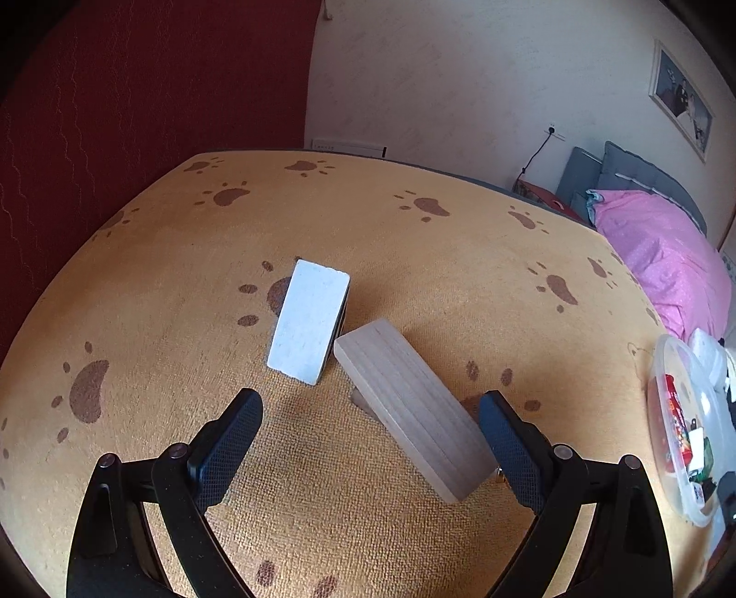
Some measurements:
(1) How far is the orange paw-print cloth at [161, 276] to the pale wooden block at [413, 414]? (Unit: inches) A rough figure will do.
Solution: 8 inches
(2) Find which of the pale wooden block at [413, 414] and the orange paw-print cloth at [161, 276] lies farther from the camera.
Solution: The orange paw-print cloth
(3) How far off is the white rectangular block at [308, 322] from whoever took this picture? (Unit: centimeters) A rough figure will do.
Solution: 14 centimeters
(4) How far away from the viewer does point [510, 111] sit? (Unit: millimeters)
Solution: 1094 millimeters
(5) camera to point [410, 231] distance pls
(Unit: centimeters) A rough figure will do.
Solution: 25 centimeters
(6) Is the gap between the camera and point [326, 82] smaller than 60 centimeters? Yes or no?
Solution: No
